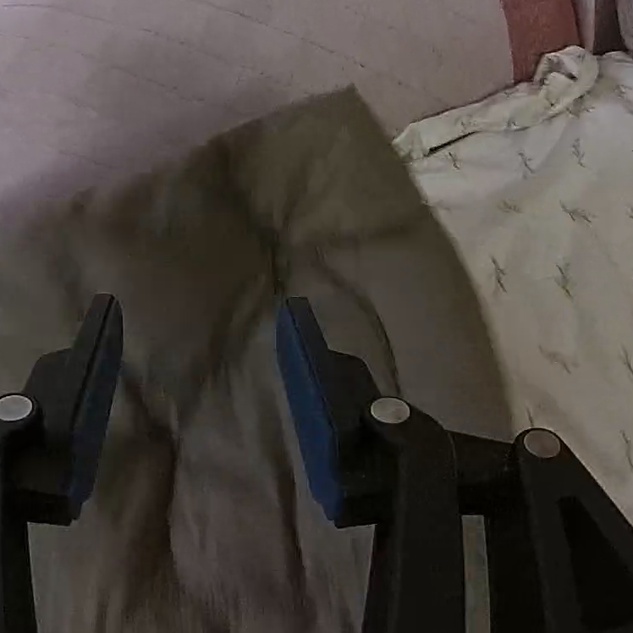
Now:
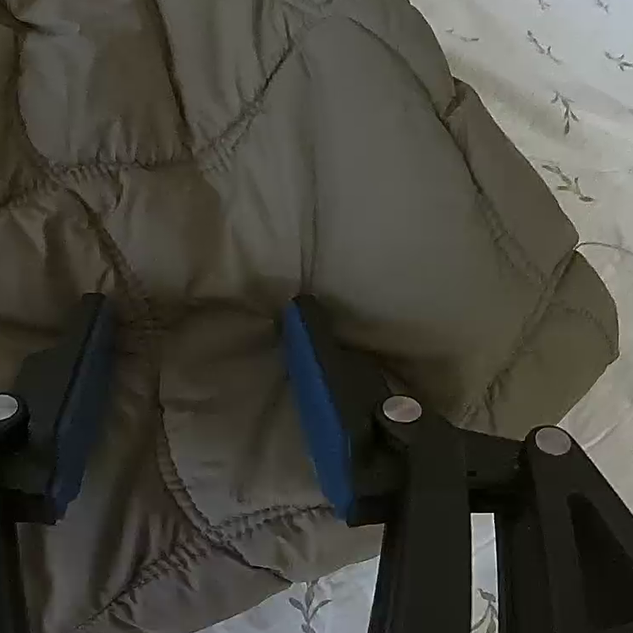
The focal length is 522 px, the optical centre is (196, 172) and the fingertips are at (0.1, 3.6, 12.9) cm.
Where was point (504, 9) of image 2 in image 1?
[609, 315]
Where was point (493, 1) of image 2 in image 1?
[602, 303]
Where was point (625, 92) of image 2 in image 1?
out of view
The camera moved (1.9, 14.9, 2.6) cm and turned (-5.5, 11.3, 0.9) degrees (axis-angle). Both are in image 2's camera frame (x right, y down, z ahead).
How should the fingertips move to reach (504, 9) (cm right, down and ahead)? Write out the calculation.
In image 1: (609, 315)
Lens distortion: too large to triangulate
Depth by eye ≈ 24.6 cm
Right of the camera ≈ 17.4 cm
Down from the camera ≈ -9.2 cm
Offset = (right, down, depth) - fingertips = (17.4, -9.2, 24.6) - (0.1, 3.6, 12.9) = (17.3, -12.8, 11.7) cm
Between the fingers? no
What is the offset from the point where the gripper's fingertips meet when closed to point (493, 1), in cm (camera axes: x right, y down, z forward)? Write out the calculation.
In image 1: (602, 303)
Lens distortion: too large to triangulate
Depth by eye ≈ 25.3 cm
Right of the camera ≈ 17.1 cm
Down from the camera ≈ -9.9 cm
Offset = (right, down, depth) - fingertips = (17.1, -9.9, 25.3) - (0.1, 3.6, 12.9) = (17.0, -13.5, 12.4) cm
Between the fingers? no
